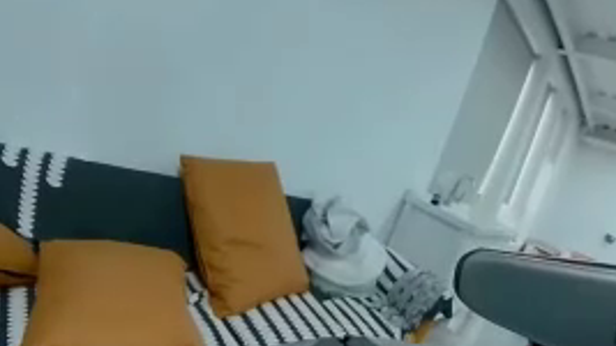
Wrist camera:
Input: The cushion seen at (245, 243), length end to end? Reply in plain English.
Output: It's about 488 millimetres long.
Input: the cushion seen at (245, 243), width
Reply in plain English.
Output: Maybe 337 millimetres.
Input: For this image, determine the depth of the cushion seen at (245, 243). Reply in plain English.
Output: Roughly 1062 millimetres.
